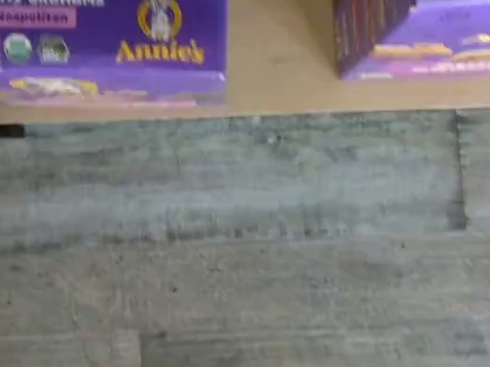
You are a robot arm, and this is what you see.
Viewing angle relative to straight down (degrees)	3
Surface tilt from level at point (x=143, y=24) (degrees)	2
